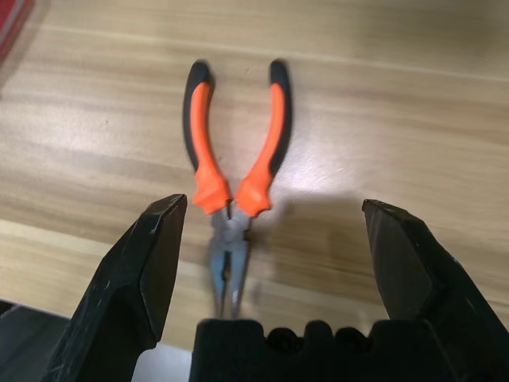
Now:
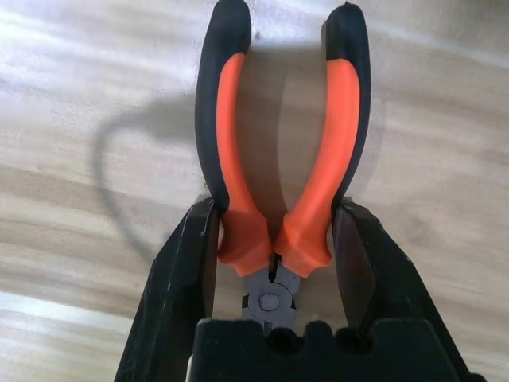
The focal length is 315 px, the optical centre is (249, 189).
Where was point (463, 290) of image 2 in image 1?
hidden
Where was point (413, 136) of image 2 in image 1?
[342, 116]
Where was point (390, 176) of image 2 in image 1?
[331, 142]
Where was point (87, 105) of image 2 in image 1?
[153, 117]
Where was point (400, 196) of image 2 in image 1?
[340, 154]
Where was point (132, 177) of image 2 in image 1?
[174, 156]
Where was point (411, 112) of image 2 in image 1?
[338, 102]
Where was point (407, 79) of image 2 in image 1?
[332, 84]
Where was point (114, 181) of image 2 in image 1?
[164, 158]
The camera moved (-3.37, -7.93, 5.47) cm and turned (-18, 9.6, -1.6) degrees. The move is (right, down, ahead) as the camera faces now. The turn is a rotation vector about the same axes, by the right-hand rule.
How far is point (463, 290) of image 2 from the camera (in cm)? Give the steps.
Same point in image 1: hidden, so can't triangulate
Depth by eye ≈ 12.9 cm
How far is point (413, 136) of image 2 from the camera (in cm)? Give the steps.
Same point in image 1: (342, 116)
Lens distortion: small
Corrected for the turn = (342, 116) rotated by (18, -9.6, 1.6) degrees = (298, 7)
Disparity in y = 7 - 136 = -129 px
Pixels from centre = 7 - 189 = -182 px
Depth = (focal length × move down - pixels from centre × move ahead) / disparity = (315 × (-7.93) - (-182) × 5.47) / (-129) = (-2497.95 - (-995.54)) / (-129) = -1502.41 / (-129) = 11.6 cm
